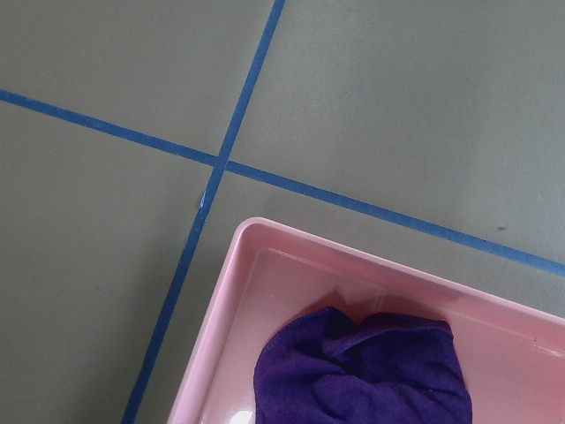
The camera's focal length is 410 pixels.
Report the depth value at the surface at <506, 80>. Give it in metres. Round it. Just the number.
0.40
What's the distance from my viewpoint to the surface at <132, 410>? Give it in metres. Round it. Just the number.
0.34
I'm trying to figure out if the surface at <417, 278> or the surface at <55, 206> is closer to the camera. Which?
surface at <417, 278>
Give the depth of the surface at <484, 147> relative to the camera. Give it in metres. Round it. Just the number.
0.38
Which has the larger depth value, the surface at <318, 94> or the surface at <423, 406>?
surface at <318, 94>
